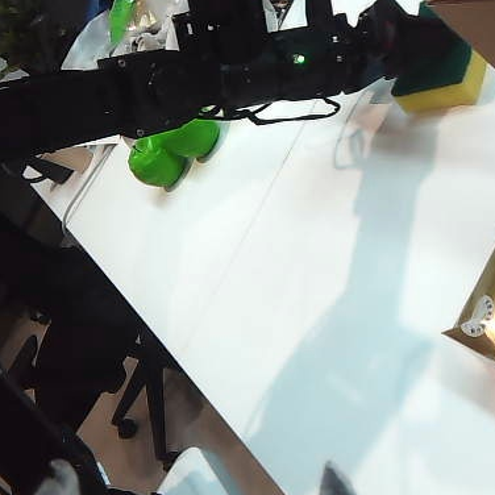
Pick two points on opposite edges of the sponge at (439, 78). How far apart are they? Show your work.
Actual span ~ 4.3 cm
Opposite edges: (429, 62), (456, 104)
Apparent span = sqrt((456 - 429)**2 + (104 - 62)**2) = 50 px
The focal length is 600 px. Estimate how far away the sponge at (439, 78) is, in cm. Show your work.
Depth = focal length * actual span / apparent span = 600 * 4.3 / 50 = 51.6 cm
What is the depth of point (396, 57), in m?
0.47
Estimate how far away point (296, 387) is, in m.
0.51
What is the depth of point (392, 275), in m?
0.48
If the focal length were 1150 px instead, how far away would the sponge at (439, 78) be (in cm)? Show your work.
Depth = focal length * actual span / apparent span = 1150 * 4.3 / 50 = 98.9 cm
